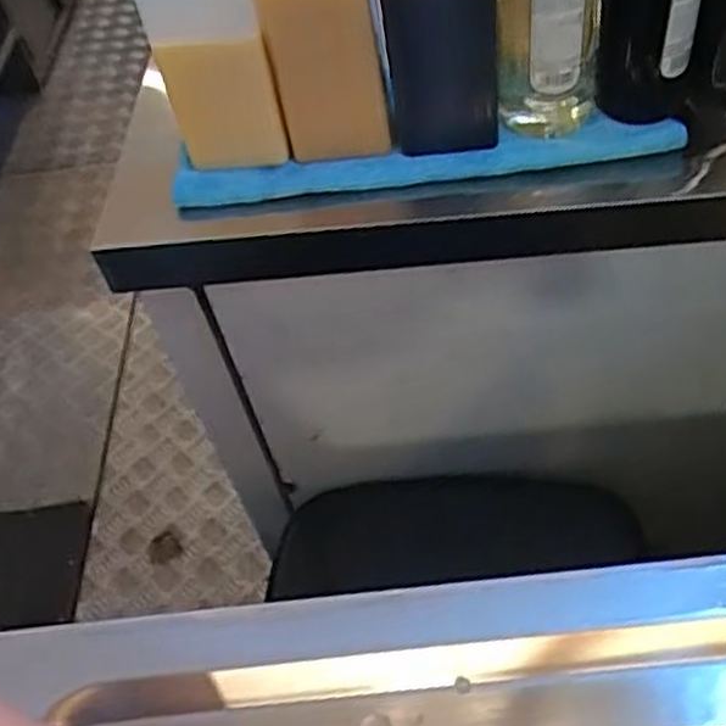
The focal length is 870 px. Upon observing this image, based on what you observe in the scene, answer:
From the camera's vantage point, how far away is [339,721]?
43.1 centimetres

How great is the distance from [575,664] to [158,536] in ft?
3.546

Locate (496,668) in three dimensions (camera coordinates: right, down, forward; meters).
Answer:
(0.065, 0.146, 0.430)

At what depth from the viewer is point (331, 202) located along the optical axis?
0.647 meters

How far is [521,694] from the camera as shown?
420 mm

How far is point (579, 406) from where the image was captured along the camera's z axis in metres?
0.826

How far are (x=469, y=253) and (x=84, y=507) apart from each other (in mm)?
1030

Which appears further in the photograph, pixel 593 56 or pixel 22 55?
pixel 22 55

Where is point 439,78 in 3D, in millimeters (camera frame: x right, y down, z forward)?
(57, -216, 639)

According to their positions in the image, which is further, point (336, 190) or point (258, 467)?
point (258, 467)

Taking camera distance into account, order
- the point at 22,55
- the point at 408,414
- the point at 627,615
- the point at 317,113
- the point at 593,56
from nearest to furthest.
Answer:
the point at 627,615 < the point at 593,56 < the point at 317,113 < the point at 408,414 < the point at 22,55

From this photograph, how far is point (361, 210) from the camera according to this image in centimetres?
64.0

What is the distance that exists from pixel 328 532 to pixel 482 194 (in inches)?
17.76

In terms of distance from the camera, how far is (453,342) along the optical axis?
29.27 inches

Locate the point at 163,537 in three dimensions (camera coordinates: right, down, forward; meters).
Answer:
(-0.306, 0.267, 1.414)

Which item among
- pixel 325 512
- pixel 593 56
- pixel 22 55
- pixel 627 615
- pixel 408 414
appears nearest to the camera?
pixel 627 615

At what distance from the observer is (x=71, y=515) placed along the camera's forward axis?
4.815ft

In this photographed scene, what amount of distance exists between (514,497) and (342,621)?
47.7 centimetres

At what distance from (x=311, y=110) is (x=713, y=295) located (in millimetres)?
362

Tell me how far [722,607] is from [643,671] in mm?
52

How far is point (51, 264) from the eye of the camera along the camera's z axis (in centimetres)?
176.1

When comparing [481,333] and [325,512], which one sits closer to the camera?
[481,333]

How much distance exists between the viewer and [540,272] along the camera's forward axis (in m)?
0.663
